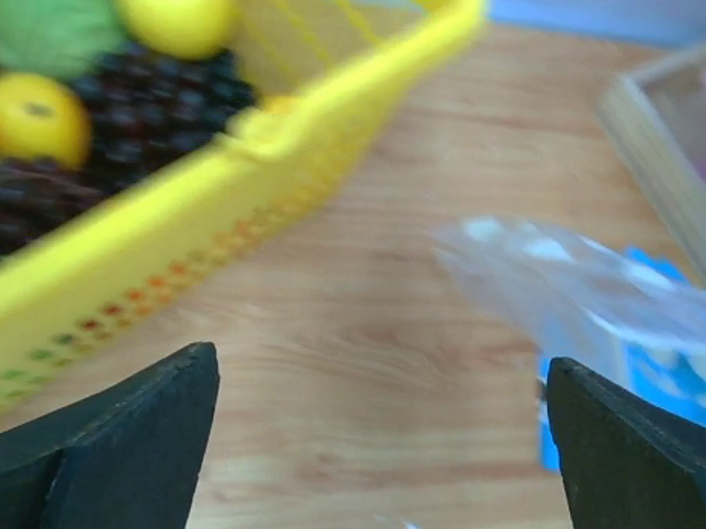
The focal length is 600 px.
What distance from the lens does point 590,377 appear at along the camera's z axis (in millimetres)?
121

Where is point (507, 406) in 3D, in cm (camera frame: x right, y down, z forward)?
(12.6, 11.6, 47.6)

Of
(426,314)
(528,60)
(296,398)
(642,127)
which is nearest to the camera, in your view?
(296,398)

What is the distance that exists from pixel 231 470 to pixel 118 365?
0.112m

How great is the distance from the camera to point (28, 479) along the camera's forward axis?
0.073 meters

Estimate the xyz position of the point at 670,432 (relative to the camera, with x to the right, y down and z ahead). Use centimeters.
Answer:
(5.1, 2.7, 9.1)

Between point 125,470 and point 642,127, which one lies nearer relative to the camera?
point 125,470

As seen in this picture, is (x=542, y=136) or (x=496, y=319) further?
(x=542, y=136)

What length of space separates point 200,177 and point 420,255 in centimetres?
29.2

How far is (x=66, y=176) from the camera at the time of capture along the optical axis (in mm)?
370

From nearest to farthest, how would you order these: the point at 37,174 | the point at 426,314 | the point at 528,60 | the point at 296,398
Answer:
the point at 37,174
the point at 296,398
the point at 426,314
the point at 528,60

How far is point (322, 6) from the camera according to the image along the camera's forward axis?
0.387 m

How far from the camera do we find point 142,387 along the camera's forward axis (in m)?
0.112

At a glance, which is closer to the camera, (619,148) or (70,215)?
(70,215)

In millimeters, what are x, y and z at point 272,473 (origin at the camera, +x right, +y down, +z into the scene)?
(-58, 152, 428)

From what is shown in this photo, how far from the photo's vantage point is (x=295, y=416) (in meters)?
0.444

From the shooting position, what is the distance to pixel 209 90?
1.529ft

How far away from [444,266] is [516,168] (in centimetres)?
12.8

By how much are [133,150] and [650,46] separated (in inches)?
21.87

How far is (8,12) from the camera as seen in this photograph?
1.349 feet

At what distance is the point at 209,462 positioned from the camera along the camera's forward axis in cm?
42.3

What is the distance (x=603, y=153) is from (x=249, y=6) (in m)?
0.359

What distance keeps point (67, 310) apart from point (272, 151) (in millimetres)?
141
